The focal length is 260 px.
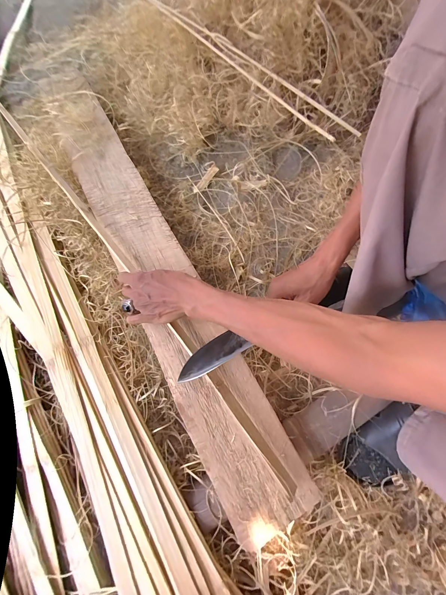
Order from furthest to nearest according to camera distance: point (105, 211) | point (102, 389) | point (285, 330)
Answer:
point (105, 211) > point (102, 389) > point (285, 330)

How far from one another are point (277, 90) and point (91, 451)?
82.6 cm

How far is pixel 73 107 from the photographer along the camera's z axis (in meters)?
0.580

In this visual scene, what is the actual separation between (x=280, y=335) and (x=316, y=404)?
26.3cm

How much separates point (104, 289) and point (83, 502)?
1.205ft

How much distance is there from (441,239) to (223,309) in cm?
21.9

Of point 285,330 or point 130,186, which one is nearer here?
point 285,330

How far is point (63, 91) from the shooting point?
65.5cm

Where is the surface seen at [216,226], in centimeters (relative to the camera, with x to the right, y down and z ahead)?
(-1.6, -16.2, 59.7)

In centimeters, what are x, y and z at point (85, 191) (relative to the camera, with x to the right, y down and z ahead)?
(-29.3, -22.7, 55.7)

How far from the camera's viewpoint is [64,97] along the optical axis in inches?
25.64

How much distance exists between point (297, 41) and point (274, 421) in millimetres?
733

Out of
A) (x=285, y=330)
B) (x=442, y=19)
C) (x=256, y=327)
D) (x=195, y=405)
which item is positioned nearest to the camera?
(x=442, y=19)

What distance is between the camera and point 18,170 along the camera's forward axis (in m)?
0.556

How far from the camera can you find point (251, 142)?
26.09 inches

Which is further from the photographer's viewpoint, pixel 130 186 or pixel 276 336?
pixel 130 186

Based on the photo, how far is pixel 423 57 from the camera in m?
0.138

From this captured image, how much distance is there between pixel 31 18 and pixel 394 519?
1639 millimetres

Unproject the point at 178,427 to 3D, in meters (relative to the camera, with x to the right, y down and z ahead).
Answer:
(-0.082, 0.238, 0.480)

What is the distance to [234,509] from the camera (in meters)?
0.346

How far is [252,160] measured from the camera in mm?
607

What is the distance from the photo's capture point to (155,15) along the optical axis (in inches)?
24.61

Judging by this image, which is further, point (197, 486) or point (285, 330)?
point (197, 486)
